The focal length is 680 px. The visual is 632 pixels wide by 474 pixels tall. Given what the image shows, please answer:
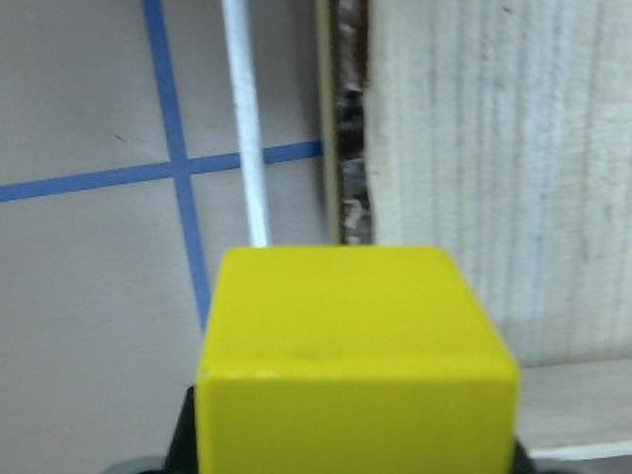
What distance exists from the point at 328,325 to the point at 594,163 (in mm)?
219

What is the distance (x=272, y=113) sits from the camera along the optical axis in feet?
1.238

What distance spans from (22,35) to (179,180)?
0.115m

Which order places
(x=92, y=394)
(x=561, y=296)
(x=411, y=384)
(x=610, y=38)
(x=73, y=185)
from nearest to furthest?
1. (x=411, y=384)
2. (x=610, y=38)
3. (x=561, y=296)
4. (x=73, y=185)
5. (x=92, y=394)

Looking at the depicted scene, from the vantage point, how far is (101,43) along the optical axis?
13.71 inches

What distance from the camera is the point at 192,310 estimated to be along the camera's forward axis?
0.435m

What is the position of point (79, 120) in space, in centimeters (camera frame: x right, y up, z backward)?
(-13.1, 6.4, -36.5)

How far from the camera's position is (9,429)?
0.455 metres

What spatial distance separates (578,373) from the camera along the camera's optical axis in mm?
345

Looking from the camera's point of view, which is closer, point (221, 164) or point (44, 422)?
point (221, 164)

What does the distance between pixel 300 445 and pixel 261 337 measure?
18 millimetres

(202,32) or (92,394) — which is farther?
(92,394)

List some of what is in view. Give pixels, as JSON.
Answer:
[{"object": "bent white wire handle", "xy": [243, 70]}]

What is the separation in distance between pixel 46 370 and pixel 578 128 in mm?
349

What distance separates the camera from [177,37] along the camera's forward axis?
14.02 inches

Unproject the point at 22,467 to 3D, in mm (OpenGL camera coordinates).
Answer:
(-206, -162, -472)

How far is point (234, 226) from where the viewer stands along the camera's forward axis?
16.08 inches

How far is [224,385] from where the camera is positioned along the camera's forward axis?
10.7 centimetres
